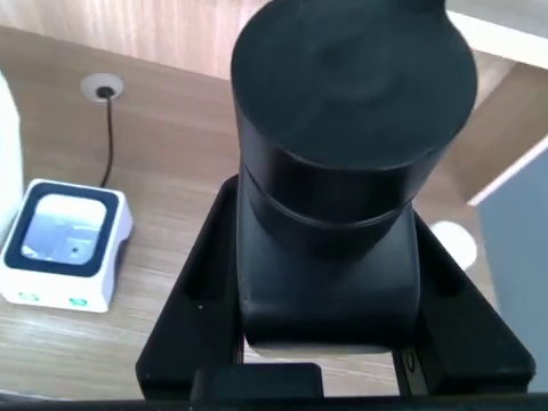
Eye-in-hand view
(1) By how much does the camera's distance to pixel (x=159, y=140) exceed its distance to pixel (x=298, y=344)?
a) 1.387 m b) 0.452 m c) 0.792 m
Solution: b
(2) By how much does the camera's distance to pixel (x=203, y=187) exceed its distance to pixel (x=433, y=266)?
a) 0.418 m b) 2.000 m c) 0.914 m
Solution: a
(3) Please report the distance between the lens and pixel (x=283, y=312).
a) 0.036 m b) 0.074 m
Solution: b
(4) How much distance separates the camera from pixel (x=209, y=303)?
a) 0.126 m b) 0.081 m
Solution: b
(5) Estimate how far from the lens pixel (x=297, y=233) is.
a) 0.020 m b) 0.065 m c) 0.115 m d) 0.036 m
Solution: b
(6) Compute the norm of the vector from pixel (x=433, y=266) to pixel (x=283, y=312).
a) 0.072 m b) 0.041 m
Solution: b
(7) Pixel (x=297, y=233) from pixel (x=298, y=344), distance?
a) 0.027 m b) 0.013 m
Solution: a
